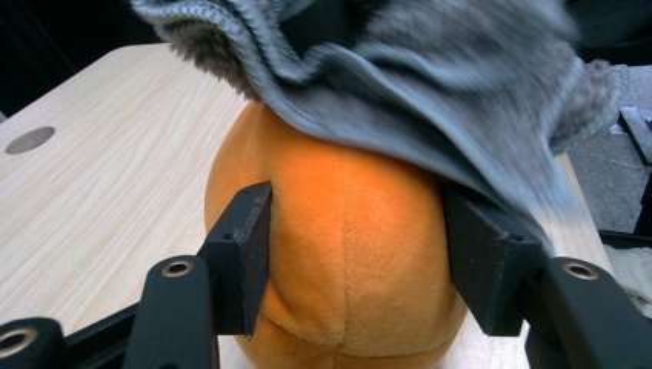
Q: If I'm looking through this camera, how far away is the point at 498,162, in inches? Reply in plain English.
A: The z-distance from the camera to the point at 498,162 is 3.2 in.
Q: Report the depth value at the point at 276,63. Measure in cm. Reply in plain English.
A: Measured from the camera, the point at 276,63 is 8.7 cm away.
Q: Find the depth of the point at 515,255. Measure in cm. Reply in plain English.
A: In this image, the depth of the point at 515,255 is roughly 6.9 cm.
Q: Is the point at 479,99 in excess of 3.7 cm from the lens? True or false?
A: True.
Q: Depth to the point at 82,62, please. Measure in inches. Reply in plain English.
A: Measured from the camera, the point at 82,62 is 48.8 in away.
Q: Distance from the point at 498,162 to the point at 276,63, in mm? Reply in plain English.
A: The 3D distance between the point at 276,63 and the point at 498,162 comes to 61 mm.
